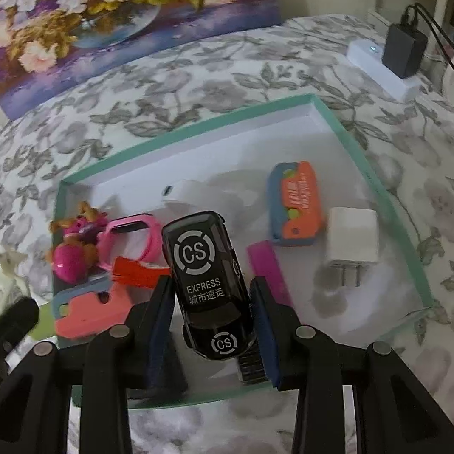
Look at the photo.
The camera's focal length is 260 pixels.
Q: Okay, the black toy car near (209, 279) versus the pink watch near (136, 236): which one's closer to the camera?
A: The black toy car.
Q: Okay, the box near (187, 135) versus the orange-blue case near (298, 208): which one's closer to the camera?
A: The orange-blue case.
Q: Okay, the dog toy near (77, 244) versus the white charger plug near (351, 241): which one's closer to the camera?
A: The white charger plug.
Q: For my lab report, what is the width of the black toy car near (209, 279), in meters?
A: 0.029 meters.
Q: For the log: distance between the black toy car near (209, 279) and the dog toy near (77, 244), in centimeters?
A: 15.4 centimeters.
